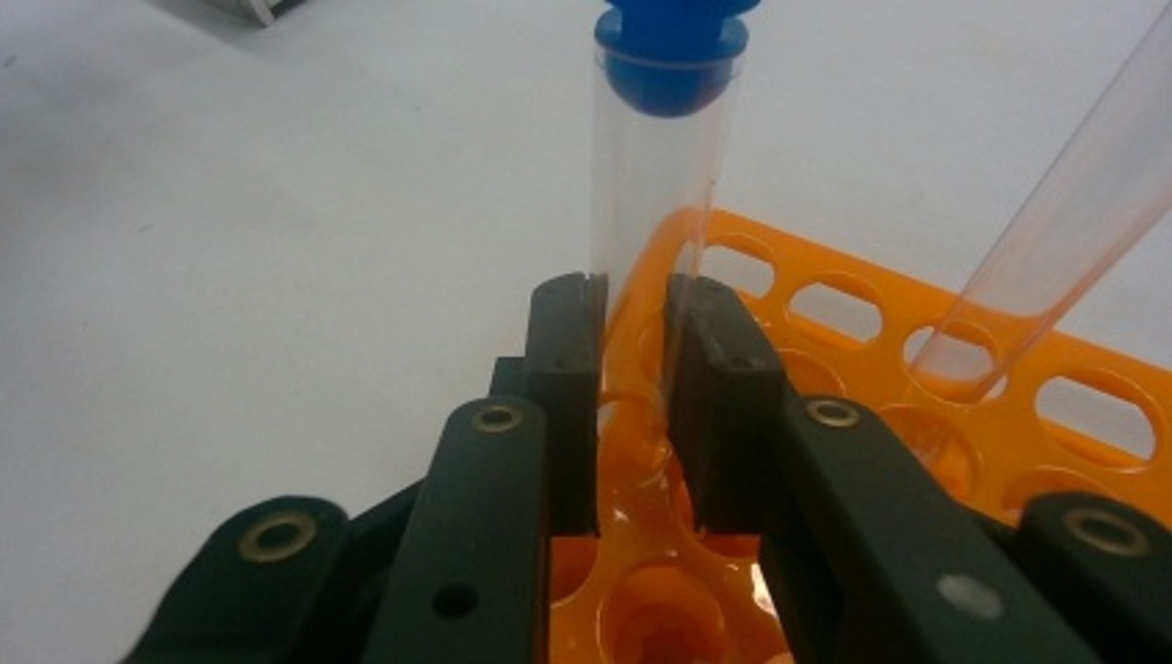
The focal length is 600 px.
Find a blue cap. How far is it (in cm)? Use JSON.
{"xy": [673, 42], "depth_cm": 5.5}
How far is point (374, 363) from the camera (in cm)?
17.9
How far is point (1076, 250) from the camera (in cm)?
8.4
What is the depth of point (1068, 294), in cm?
9.1
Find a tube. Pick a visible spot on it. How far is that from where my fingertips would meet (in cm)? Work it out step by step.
Where the fingertips would meet: at (632, 378), depth ≈ 11.2 cm
Tube: at (1101, 200), depth ≈ 7.7 cm
Ahead = object depth − fingertip depth = 7.7 − 11.2 = -3.5 cm
Right of the fingertips ≈ 5.8 cm
Down from the fingertips ≈ -2.5 cm
Straight-line distance = √(ahead² + right² + down²) = √((-3.5)² + 5.8² + (-2.5)²) = 7.2 cm
